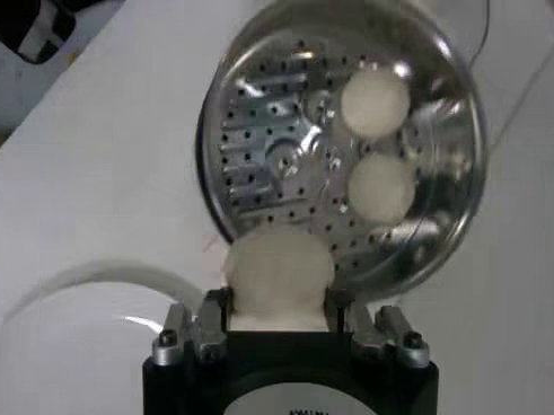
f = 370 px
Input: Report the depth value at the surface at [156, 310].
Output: approx. 19 inches
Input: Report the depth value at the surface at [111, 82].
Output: approx. 19 inches
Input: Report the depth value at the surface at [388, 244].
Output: approx. 17 inches
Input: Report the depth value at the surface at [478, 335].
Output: approx. 26 inches
